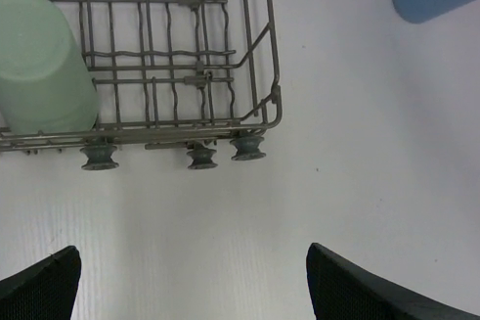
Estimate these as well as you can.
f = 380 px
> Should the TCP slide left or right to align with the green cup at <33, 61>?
left
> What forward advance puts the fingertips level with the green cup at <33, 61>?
13.7 centimeters
